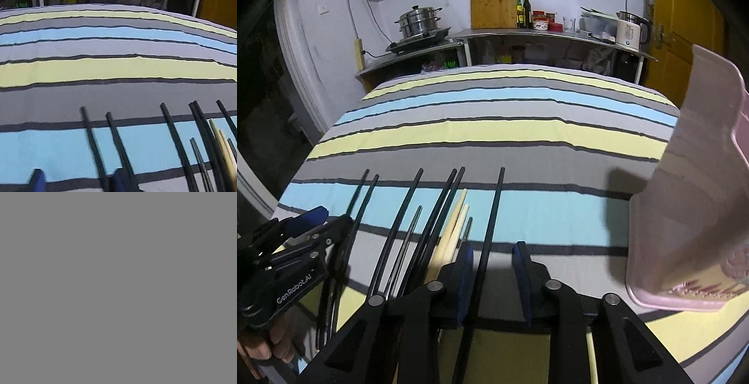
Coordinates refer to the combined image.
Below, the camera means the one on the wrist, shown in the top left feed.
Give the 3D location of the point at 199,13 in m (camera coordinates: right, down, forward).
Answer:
(0.650, -0.648, 1.291)

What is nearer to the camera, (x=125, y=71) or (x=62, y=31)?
(x=125, y=71)

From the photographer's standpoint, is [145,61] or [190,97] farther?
[145,61]

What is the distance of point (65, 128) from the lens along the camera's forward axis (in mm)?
143

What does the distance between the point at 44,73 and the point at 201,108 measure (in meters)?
0.169

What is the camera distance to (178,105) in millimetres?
185

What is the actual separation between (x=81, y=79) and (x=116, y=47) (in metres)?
0.085

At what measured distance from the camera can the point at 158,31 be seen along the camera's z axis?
0.326m

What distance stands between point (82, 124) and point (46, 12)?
310mm

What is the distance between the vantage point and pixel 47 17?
330 mm

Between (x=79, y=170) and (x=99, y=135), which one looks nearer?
(x=79, y=170)

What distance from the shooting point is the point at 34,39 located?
0.825 feet

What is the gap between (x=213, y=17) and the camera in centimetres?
133.7

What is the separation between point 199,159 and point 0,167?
0.155 meters

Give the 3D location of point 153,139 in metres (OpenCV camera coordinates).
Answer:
(0.028, 0.034, 0.150)

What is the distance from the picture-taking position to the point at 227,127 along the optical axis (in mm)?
175

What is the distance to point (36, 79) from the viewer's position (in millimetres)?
182
